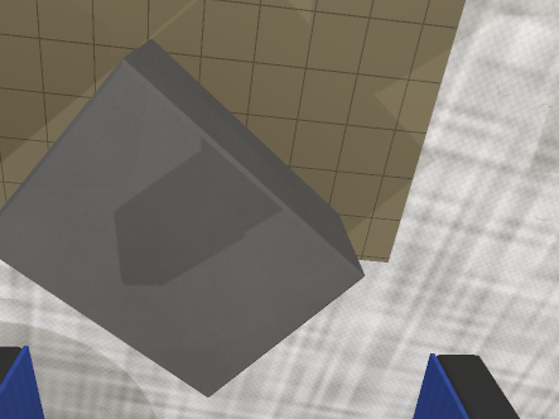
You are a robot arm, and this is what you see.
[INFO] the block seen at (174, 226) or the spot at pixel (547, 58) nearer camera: block seen at (174, 226)
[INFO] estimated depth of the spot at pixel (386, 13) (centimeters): 12.6
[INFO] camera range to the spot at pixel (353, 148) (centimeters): 14.2
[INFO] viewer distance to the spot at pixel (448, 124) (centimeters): 14.2
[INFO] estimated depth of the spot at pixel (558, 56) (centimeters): 13.6
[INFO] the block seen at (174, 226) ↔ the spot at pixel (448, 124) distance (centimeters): 8.6
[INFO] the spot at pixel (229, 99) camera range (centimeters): 13.3
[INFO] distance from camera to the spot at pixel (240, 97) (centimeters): 13.3
